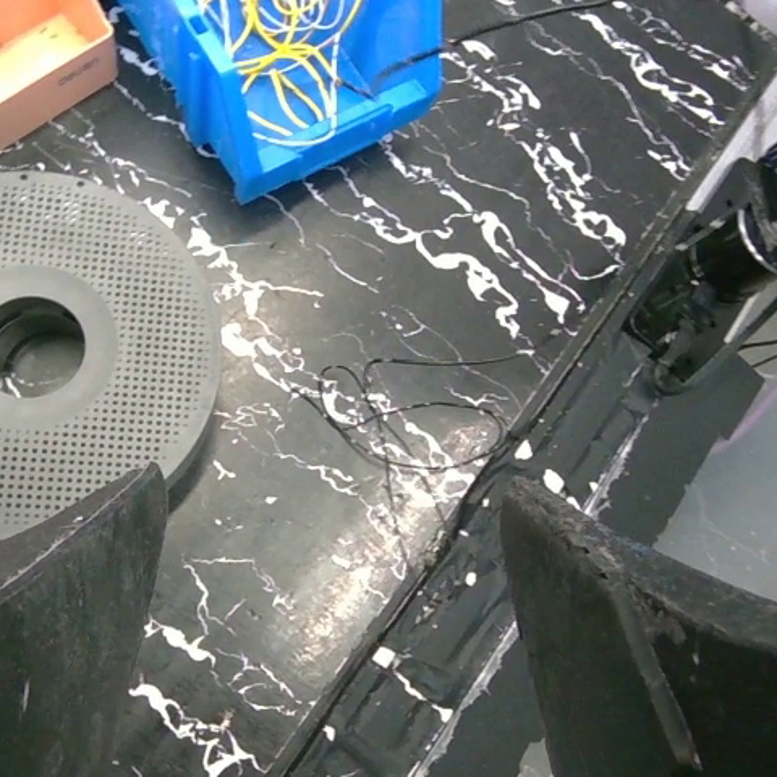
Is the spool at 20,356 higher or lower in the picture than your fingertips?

The spool at 20,356 is higher in the picture.

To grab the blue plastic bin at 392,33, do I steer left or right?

Right for the blue plastic bin at 392,33.

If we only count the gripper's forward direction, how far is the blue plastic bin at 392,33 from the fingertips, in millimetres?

394 mm or so.

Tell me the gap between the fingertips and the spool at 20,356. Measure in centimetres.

That's about 33.6 cm.

